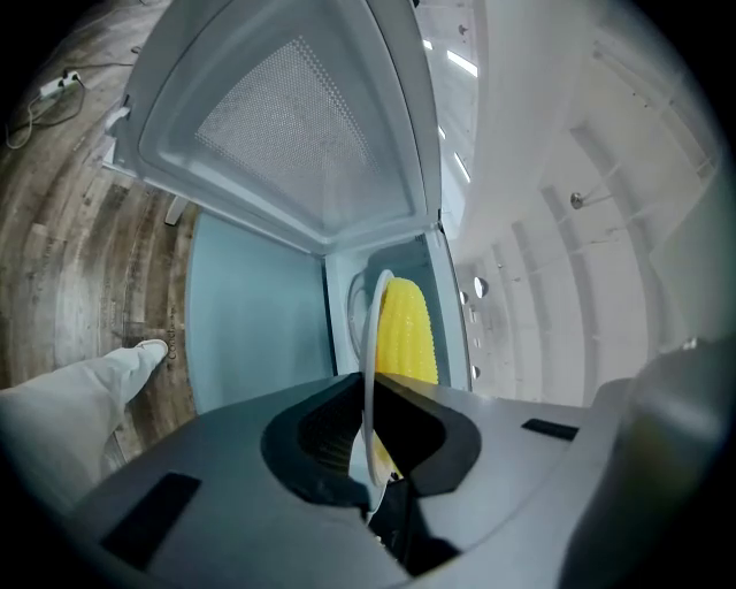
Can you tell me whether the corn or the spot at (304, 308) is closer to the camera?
corn
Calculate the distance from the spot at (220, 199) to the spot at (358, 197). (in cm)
16.2
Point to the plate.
(370, 345)
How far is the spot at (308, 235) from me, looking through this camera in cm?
26.4
